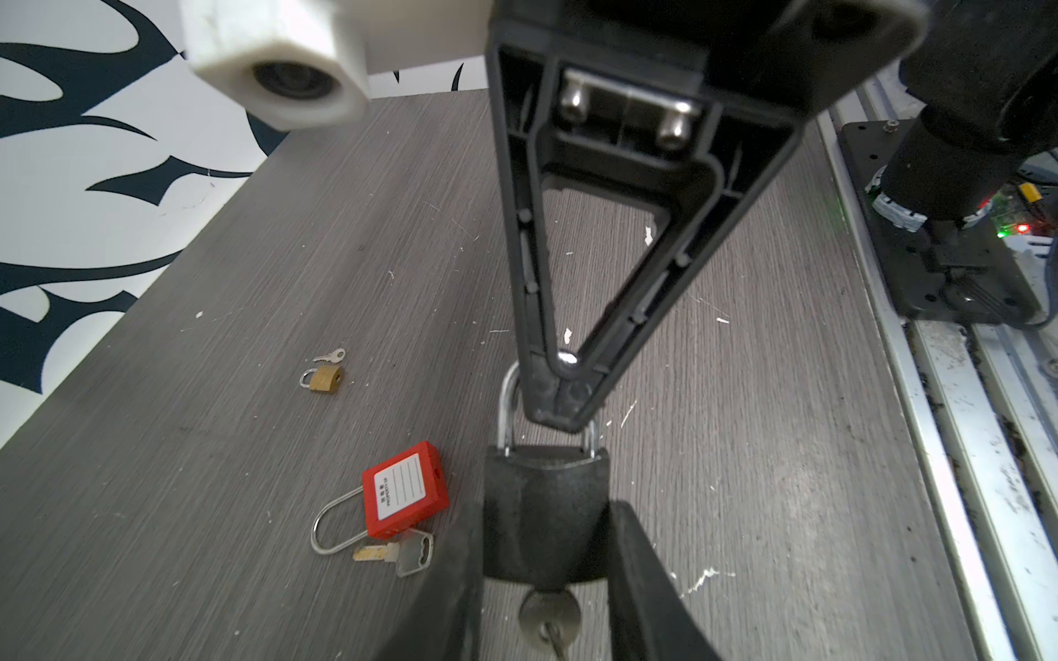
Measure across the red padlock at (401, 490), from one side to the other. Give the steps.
Physical size ≈ 4.1 cm
Opposite edges: (386, 461), (418, 522)
Size in the image = √((418 − 386)² + (522 − 461)²) = 69 px
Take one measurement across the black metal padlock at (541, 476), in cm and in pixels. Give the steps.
Physical size ≈ 3.1 cm
Opposite edges: (485, 474), (608, 479)
Size in the image = √((608 − 485)² + (479 − 474)²) = 123 px
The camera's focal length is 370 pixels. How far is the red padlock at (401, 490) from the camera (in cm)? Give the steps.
Distance = focal length × physical size ÷ size in the image = 370 × 4.1 ÷ 69 = 22.0 cm
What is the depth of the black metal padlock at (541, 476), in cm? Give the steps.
Distance = focal length × physical size ÷ size in the image = 370 × 3.1 ÷ 123 = 9.3 cm
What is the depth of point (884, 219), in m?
0.28
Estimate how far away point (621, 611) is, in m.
0.08
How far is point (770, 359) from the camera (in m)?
0.25
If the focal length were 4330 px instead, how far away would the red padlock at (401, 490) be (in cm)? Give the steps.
Distance = focal length × physical size ÷ size in the image = 4330 × 4.1 ÷ 69 = 257.3 cm
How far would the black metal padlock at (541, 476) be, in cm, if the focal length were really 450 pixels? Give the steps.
Distance = focal length × physical size ÷ size in the image = 450 × 3.1 ÷ 123 = 11.3 cm
